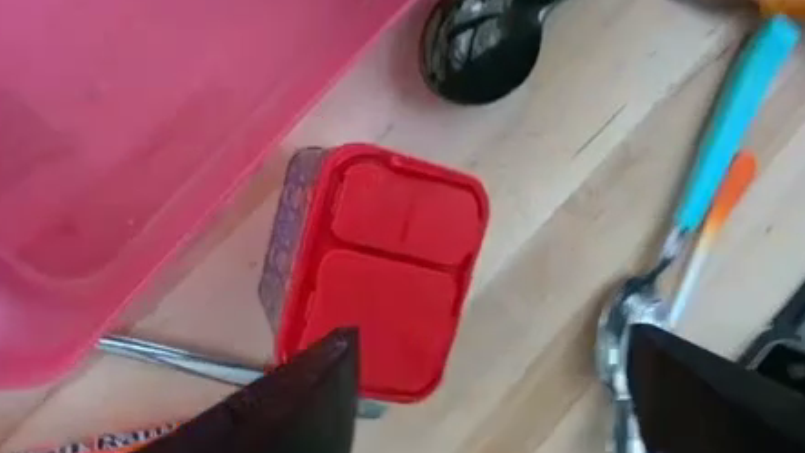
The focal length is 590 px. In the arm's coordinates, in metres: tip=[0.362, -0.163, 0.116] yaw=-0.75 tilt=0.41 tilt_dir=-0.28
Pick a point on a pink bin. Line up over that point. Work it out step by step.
Pink bin: pixel (95, 113)
Going straight down, the gripper lands at: (412, 288)
Gap right in the image ≈ -0.083 m
Gap up in the image ≈ 0.048 m
Image right, in the arm's axes = (cos(yaw), sin(yaw)) = (cos(-0.75), sin(-0.75)) = (0.732, -0.682)
Image up, in the arm's axes = (-sin(yaw), cos(yaw)) = (0.682, 0.732)
Move = gap right · image right + gap up · image up = -0.083 · (0.732, -0.682) + 0.048 · (0.682, 0.732) = (-0.028, 0.092) m
New position = tip + move = (0.362, -0.163) + (-0.028, 0.092) = (0.334, -0.071) m
Distance to move = √((-0.028)² + 0.092²) = 0.096 m
Lined up before the move (within 0.02 m)? 0.096 ≥ 0.02, so no
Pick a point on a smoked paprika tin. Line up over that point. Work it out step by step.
Smoked paprika tin: pixel (384, 268)
Going straight down, the gripper lands at: (412, 288)
Gap right in the image ≈ -0.007 m
Gap up in the image ≈ 0.006 m
Image right, in the arm's axes = (cos(yaw), sin(yaw)) = (cos(-0.75), sin(-0.75)) = (0.732, -0.682)
Image up, in the arm's axes = (-sin(yaw), cos(yaw)) = (0.682, 0.732)
Move = gap right · image right + gap up · image up = -0.007 · (0.732, -0.682) + 0.006 · (0.682, 0.732) = (-0.001, 0.009) m
New position = tip + move = (0.362, -0.163) + (-0.001, 0.009) = (0.361, -0.154) m
Distance to move = √((-0.001)² + 0.009²) = 0.009 m
Lined up before the move (within 0.02 m)? 0.009 < 0.02, so yes
